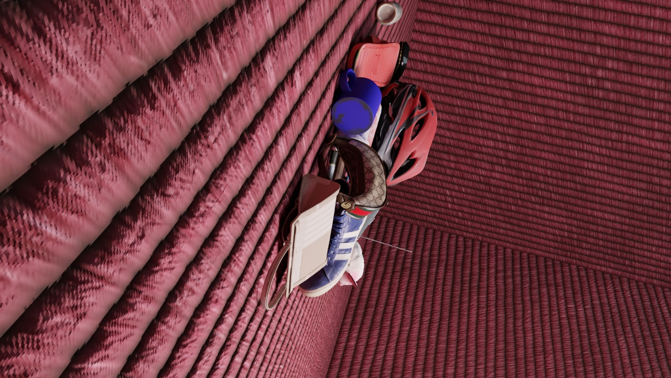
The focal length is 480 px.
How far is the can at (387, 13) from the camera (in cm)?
119.0
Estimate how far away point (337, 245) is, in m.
0.892
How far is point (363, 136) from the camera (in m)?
0.969
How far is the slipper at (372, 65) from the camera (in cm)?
102.5
